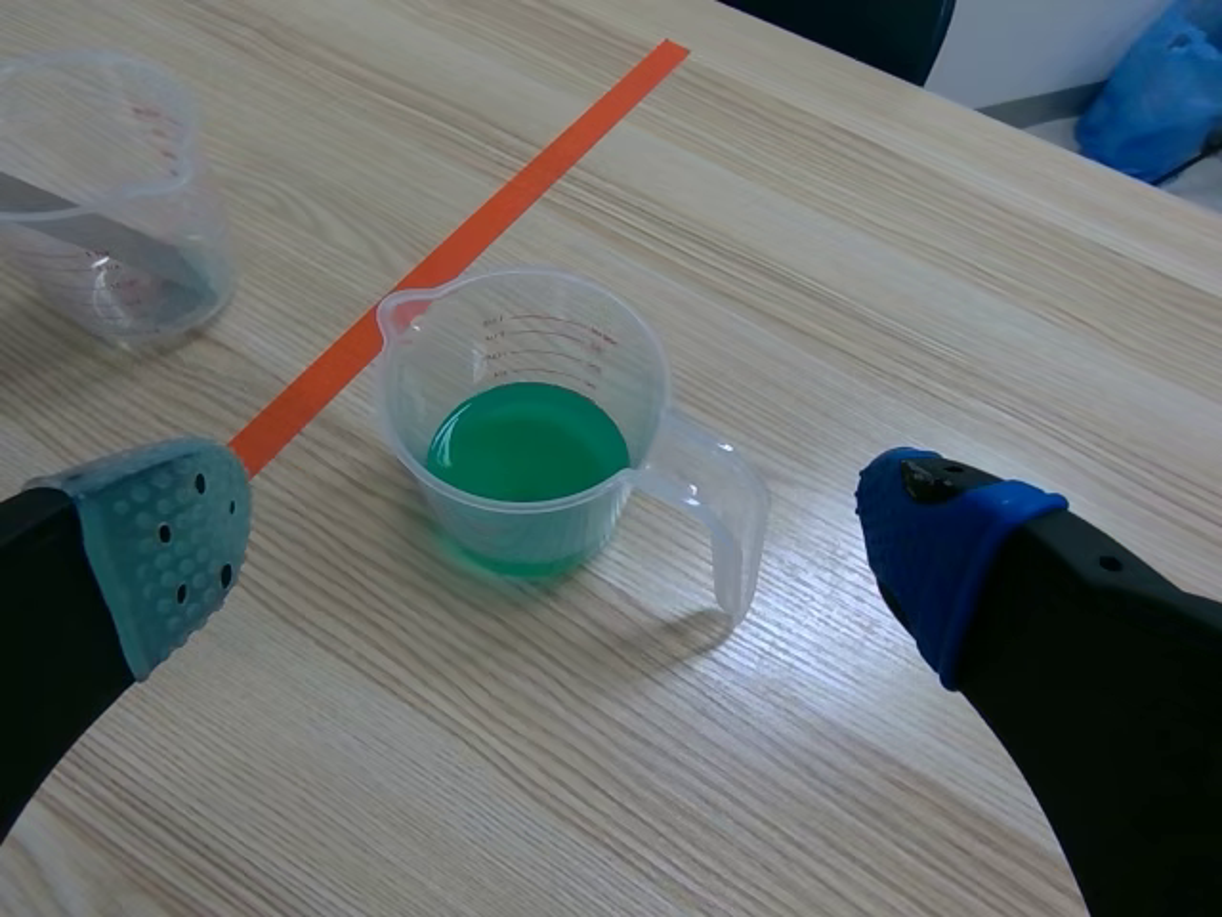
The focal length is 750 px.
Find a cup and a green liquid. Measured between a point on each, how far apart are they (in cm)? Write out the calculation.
Cup: at (485, 333), depth ≈ 27.4 cm
Green liquid: at (524, 440), depth ≈ 29.8 cm
Offset in the image plane ≈ 4.0 cm
Depth offset = 29.8 − 27.4 = 2.4 cm
Distance = √(offset in the image plane² + depth offset²) = √(4.0² + 2.4²) = 4.7 cm
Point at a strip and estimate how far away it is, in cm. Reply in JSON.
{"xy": [273, 428], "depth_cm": 31.9}
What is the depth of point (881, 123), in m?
0.46
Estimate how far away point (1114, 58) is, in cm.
157.5
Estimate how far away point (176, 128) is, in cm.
31.2
